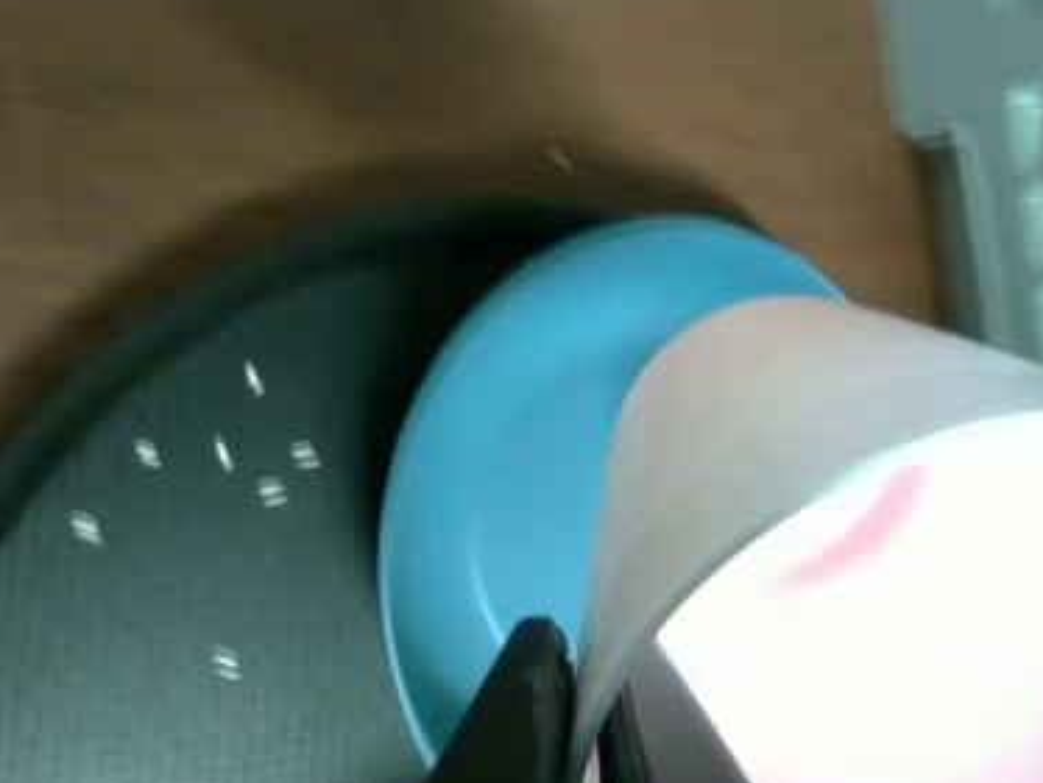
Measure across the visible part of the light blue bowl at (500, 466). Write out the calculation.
Real size ~ 16.4 cm
Opposite edges: (391, 655), (717, 223)
Size in pixels = sqrt((717 - 391)**2 + (655 - 223)**2) = 541 px
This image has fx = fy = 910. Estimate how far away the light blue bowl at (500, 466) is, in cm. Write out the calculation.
Depth = focal length * real size / size in pixels = 910 * 16.4 / 541 = 27.6 cm
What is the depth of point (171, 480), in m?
0.253
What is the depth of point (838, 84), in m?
0.395
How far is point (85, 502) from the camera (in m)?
0.242
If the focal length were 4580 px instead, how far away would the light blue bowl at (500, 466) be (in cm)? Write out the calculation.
Depth = focal length * real size / size in pixels = 4580 * 16.4 / 541 = 138.8 cm
